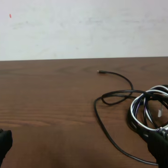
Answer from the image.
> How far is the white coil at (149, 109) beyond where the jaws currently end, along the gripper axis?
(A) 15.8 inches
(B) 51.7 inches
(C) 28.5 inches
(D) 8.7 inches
D
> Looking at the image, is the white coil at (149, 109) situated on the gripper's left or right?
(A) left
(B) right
B
